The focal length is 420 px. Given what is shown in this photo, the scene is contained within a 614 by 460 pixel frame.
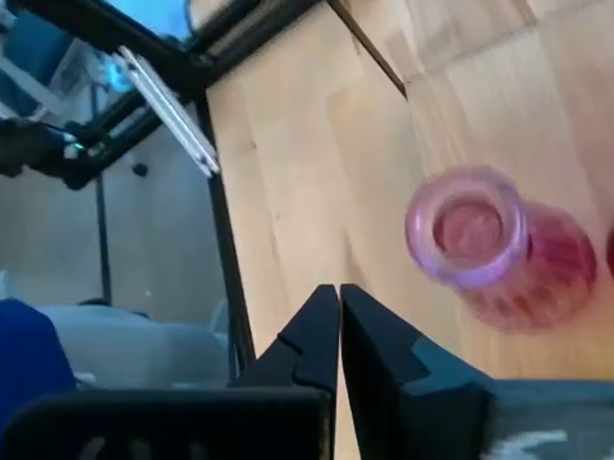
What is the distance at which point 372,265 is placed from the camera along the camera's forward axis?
1.117 feet

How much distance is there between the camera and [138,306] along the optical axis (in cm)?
177.5

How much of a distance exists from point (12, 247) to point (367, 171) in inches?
116.82

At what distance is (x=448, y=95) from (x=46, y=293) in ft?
8.30

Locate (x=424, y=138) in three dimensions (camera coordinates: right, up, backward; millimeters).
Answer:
(80, 63, -287)

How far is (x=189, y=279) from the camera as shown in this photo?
1621 millimetres

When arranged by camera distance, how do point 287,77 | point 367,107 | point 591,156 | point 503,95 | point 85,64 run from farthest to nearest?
point 85,64
point 287,77
point 367,107
point 503,95
point 591,156

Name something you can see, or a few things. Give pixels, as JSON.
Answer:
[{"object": "pink vase", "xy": [495, 249]}]

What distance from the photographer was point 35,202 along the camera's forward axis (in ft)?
8.28

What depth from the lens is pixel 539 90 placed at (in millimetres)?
252

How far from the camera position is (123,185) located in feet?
6.54

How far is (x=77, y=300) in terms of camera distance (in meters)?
2.06

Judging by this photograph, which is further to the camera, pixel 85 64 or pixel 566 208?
pixel 85 64

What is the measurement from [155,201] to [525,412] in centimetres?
192.5

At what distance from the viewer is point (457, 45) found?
1.086ft

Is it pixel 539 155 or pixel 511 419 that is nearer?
pixel 511 419

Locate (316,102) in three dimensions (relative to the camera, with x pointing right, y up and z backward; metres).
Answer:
(0.009, 0.123, -0.401)

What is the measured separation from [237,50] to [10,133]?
0.998 ft
